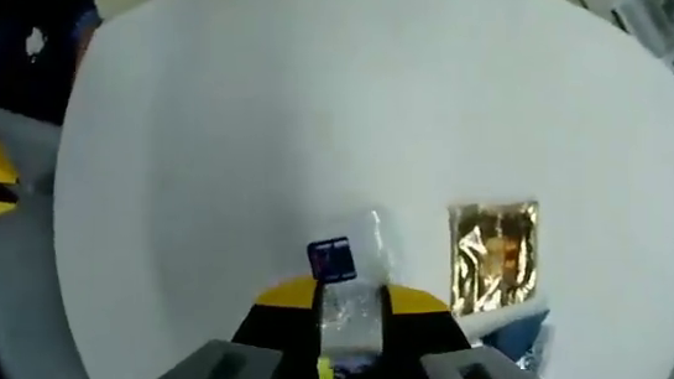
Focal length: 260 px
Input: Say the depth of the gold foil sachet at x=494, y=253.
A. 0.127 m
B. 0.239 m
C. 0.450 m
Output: A
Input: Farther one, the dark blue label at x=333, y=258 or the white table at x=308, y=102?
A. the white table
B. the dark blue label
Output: A
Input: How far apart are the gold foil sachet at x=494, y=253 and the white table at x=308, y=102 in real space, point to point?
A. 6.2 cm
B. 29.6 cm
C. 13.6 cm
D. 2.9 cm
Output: C
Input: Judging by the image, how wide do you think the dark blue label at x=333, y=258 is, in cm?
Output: 2.0 cm
